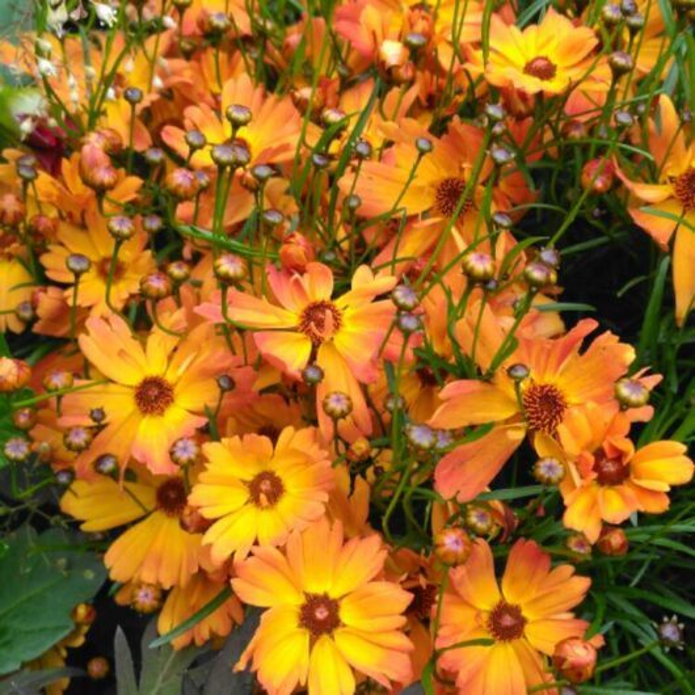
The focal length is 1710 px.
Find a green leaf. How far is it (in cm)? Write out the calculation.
Pixel: (193, 619)
Edges: (150, 648), (231, 590)
Apparent size = sqrt((231 - 150)^2 + (648 - 590)^2) = 100 px
True size: about 2.4 cm
Distance = focal length * true size / apparent size = 1710 * 2.4 / 100 = 41.0 cm
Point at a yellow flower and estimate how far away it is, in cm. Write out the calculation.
Pixel: (324, 614)
Edges: (260, 547), (390, 685)
Apparent size = sqrt((390 - 260)^2 + (685 - 547)^2) = 190 px
True size: about 4.2 cm
Distance = focal length * true size / apparent size = 1710 * 4.2 / 190 = 37.8 cm
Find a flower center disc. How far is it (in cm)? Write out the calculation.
Pixel: (543, 407)
Edges: (539, 384), (550, 433)
Apparent size = sqrt((550 - 539)^2 + (433 - 384)^2) = 50 px
True size: about 1.1 cm
Distance = focal length * true size / apparent size = 1710 * 1.1 / 50 = 37.6 cm
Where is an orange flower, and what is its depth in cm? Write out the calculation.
Pixel: (527, 405)
Edges: (436, 474), (616, 337)
Apparent size = sqrt((616 - 436)^2 + (474 - 337)^2) = 226 px
True size: about 5.1 cm
Distance = focal length * true size / apparent size = 1710 * 5.1 / 226 = 38.6 cm
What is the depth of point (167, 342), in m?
0.410
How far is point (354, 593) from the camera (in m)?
0.377
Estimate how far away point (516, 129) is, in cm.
44.3
